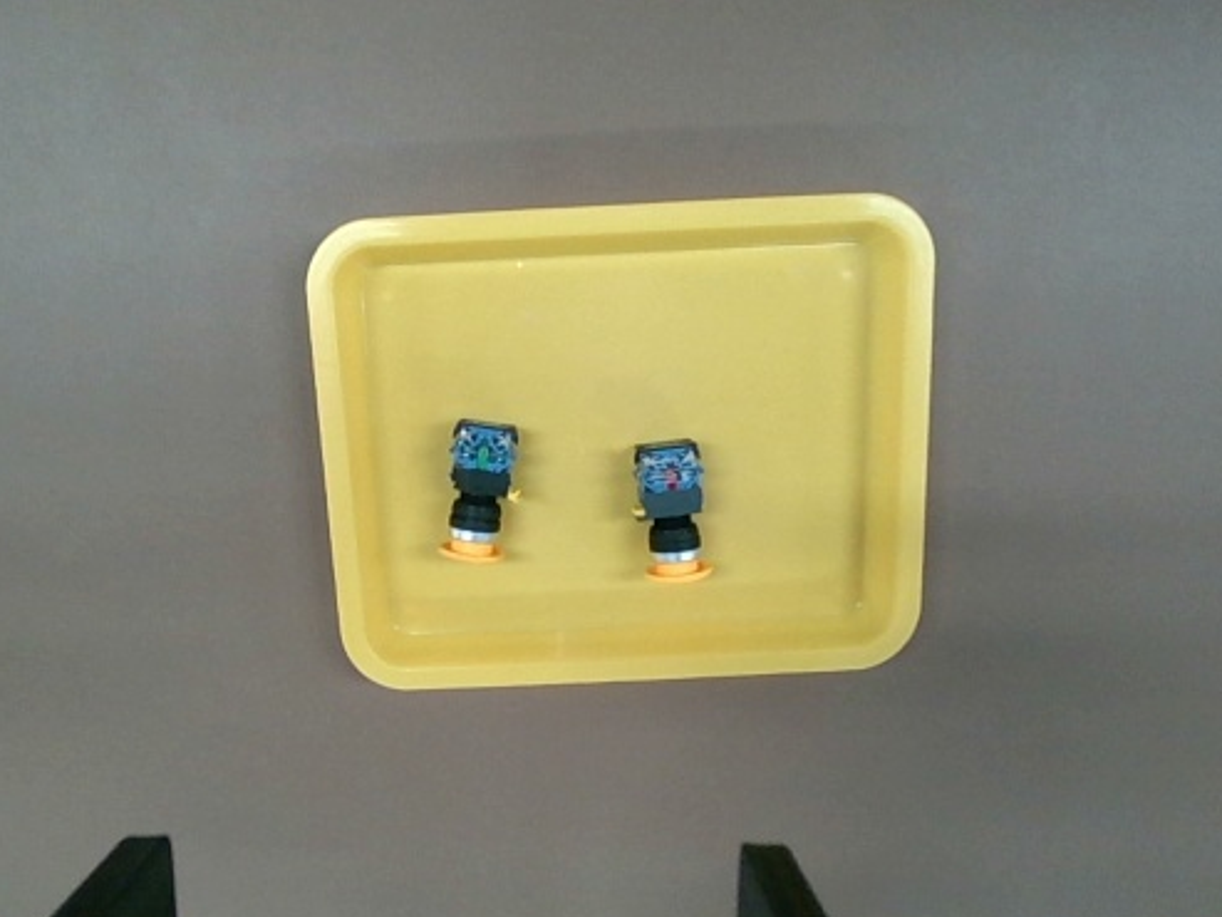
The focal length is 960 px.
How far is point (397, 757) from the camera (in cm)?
60.4
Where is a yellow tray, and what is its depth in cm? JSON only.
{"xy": [759, 328], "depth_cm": 54.0}
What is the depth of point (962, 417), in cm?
55.0
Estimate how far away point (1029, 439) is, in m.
0.552
